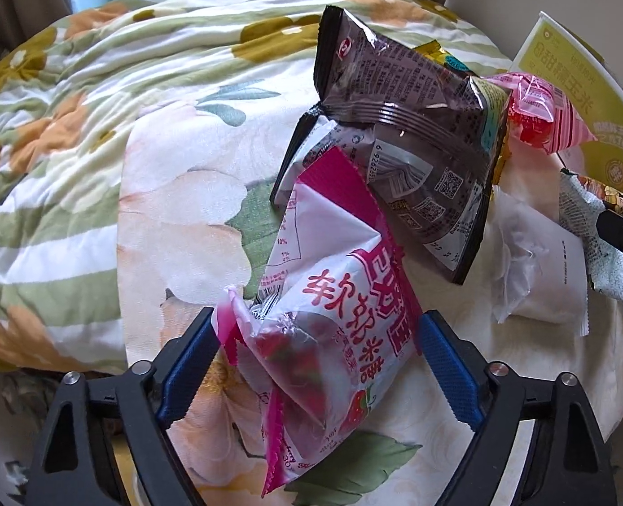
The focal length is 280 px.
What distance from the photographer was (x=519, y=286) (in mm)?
117

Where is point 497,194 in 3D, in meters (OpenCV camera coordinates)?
(0.115, -0.035, 0.140)

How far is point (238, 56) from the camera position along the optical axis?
17.54 inches

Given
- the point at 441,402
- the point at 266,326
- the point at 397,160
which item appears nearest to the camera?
the point at 266,326

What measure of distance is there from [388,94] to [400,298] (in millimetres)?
78

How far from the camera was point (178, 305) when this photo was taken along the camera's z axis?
11.9 centimetres

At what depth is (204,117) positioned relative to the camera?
0.528 feet

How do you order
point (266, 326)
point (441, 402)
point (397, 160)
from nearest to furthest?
1. point (266, 326)
2. point (397, 160)
3. point (441, 402)

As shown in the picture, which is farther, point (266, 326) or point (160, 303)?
point (160, 303)

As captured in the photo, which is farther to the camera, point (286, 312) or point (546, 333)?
point (546, 333)

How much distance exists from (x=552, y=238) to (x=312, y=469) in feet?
0.60

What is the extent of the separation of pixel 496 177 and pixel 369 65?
11.6cm

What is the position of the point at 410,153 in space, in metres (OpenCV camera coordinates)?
(0.036, -0.037, 0.093)

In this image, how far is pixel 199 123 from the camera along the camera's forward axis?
0.16m

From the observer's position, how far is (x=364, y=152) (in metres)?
0.10

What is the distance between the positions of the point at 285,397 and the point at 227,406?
0.04m

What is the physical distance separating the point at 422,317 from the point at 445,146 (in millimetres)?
68

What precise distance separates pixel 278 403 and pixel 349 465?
62 millimetres

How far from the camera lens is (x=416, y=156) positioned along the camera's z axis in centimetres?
9.3

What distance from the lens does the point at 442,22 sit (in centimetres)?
60.8

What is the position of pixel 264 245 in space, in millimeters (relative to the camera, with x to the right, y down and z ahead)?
(-23, -4, 135)

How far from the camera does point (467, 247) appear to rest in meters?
0.13
